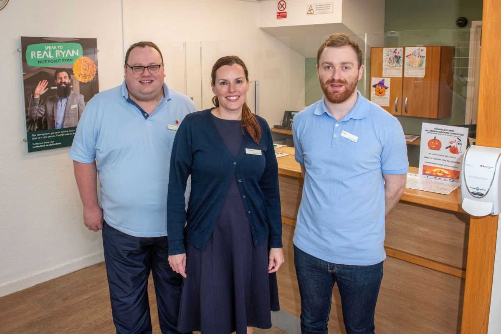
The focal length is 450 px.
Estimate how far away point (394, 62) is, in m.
3.207
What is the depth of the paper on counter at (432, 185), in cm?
210.2
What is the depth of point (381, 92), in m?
3.364
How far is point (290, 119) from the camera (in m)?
4.051
